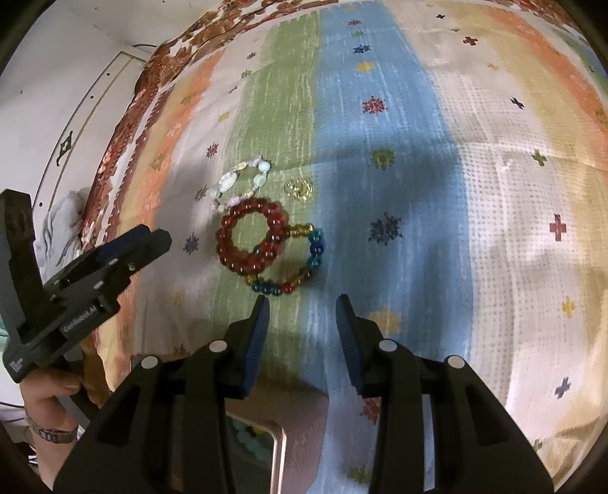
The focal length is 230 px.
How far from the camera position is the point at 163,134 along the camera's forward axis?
34.5 centimetres

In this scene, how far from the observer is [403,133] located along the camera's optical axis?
0.155 metres

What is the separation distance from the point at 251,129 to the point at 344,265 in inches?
7.18

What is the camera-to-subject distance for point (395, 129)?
0.159m

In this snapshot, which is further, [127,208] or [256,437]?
[127,208]

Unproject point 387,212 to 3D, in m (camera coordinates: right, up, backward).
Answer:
(0.055, 0.022, -0.148)

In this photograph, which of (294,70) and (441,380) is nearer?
(441,380)

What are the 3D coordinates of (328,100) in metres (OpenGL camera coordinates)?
(0.024, 0.142, -0.195)

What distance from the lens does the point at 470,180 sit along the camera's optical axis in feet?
0.413

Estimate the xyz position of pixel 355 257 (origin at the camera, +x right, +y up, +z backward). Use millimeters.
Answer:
(34, -7, -150)

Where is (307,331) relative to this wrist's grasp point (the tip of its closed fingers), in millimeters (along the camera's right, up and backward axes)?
(2, -22, -24)

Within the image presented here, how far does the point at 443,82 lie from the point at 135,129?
2.337ft

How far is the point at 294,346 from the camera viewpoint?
0.155 m

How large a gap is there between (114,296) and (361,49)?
0.334 meters

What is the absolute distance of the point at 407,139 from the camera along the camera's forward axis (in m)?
0.152

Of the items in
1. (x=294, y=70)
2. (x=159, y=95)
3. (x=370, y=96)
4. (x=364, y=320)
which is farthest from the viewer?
(x=159, y=95)

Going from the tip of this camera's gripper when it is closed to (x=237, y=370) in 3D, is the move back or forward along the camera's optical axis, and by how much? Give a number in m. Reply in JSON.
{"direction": "back", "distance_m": 0.061}

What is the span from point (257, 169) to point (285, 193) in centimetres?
4.6

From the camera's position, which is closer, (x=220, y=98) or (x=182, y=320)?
(x=182, y=320)

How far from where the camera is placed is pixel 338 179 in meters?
0.171

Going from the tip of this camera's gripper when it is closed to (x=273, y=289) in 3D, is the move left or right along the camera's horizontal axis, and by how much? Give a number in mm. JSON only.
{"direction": "left", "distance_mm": 24}

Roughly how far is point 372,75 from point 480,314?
22.8 cm

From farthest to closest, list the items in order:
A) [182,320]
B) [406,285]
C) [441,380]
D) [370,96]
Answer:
[182,320]
[370,96]
[406,285]
[441,380]

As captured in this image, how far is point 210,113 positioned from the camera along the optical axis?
0.932 ft

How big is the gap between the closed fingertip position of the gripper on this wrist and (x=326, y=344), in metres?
0.036

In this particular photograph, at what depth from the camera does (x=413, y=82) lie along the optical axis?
15.9 centimetres

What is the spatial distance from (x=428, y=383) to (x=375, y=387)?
0.021 m
